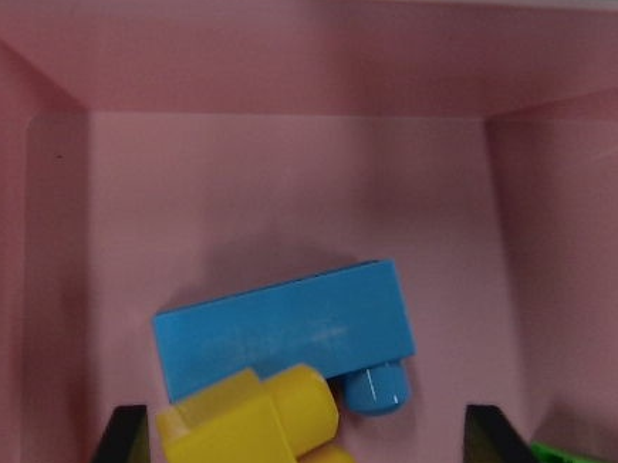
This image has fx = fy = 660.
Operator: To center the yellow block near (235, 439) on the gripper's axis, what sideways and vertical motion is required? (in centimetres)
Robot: It's 2.3 cm left and 4.0 cm down.
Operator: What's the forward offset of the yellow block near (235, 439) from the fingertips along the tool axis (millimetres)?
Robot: Roughly 70 mm.
